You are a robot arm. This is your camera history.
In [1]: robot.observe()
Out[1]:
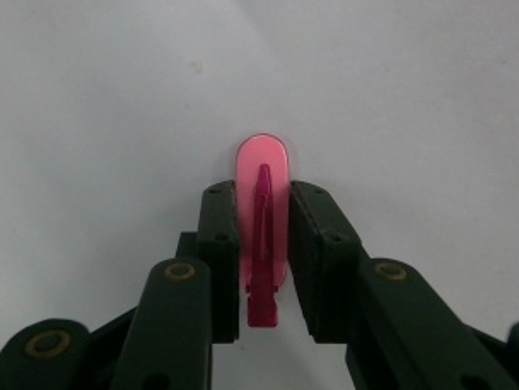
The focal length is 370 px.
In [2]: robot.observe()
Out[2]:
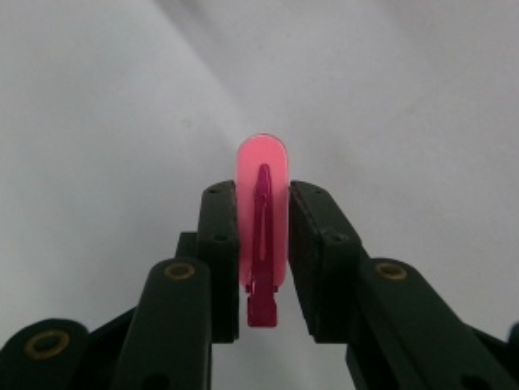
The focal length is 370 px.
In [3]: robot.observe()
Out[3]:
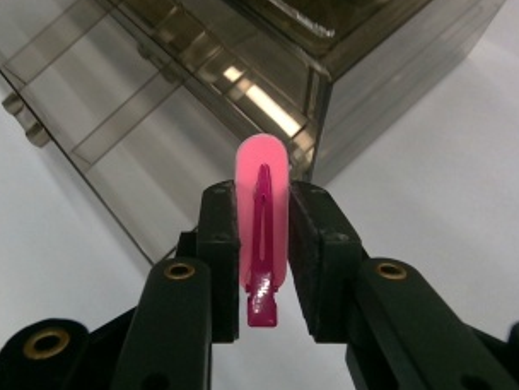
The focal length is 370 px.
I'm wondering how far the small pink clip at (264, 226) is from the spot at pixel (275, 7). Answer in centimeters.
6.7

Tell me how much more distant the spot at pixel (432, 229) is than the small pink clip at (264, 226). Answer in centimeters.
9.8

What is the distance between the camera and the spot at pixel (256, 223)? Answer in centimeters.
9.1

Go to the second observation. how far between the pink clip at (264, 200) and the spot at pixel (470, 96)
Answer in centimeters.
9.8

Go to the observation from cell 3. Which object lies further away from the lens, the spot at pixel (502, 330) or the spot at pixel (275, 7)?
spot at pixel (502, 330)

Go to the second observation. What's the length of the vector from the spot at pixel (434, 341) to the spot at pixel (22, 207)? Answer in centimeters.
15.0

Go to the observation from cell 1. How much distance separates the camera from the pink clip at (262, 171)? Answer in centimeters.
8.7

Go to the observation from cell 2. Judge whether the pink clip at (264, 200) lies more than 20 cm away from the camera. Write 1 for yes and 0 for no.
0

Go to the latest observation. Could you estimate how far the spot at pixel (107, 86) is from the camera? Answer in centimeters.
23.6

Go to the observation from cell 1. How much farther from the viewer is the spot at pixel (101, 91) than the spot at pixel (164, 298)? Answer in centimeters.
4.4

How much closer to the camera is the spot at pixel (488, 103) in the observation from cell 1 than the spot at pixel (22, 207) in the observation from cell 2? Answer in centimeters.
3.6

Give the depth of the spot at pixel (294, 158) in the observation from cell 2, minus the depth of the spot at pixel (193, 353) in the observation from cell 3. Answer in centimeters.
9.0

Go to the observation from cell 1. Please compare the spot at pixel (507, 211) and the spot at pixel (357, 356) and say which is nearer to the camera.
spot at pixel (357, 356)

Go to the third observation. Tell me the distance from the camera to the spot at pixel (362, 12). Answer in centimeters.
10.8

